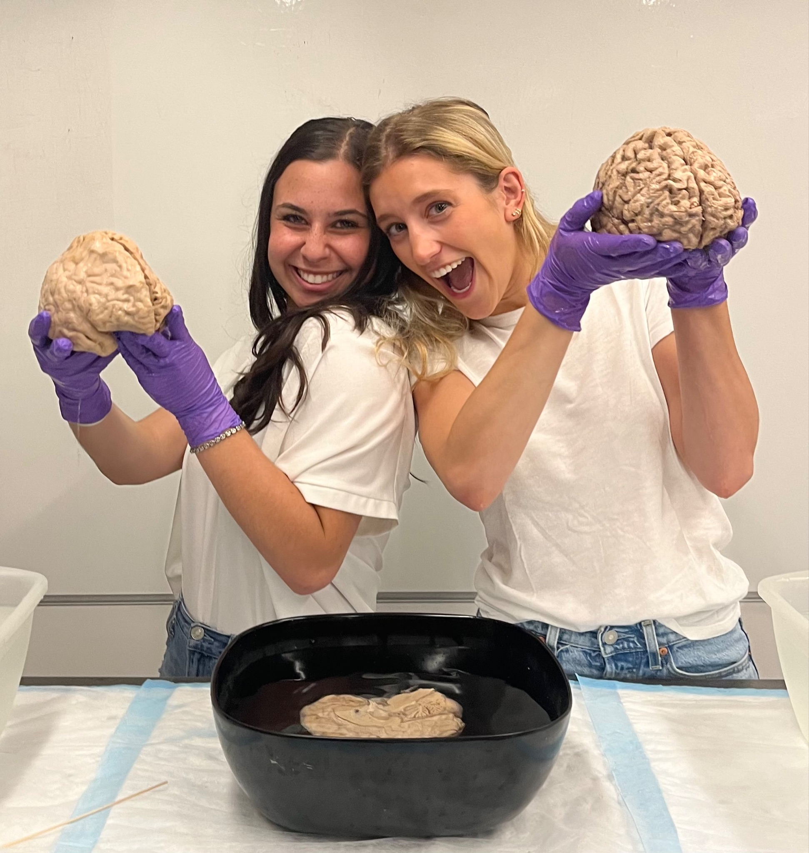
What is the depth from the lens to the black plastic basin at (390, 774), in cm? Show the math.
Edges: (214, 725), (567, 725)
Actual size across the line of sight ≈ 34.0 cm
Size in pixels = 567 - 214 = 353 px
Focal length ≈ 820 px
Depth = focal length * actual size / size in pixels = 820 * 34.0 / 353 = 79.0 cm
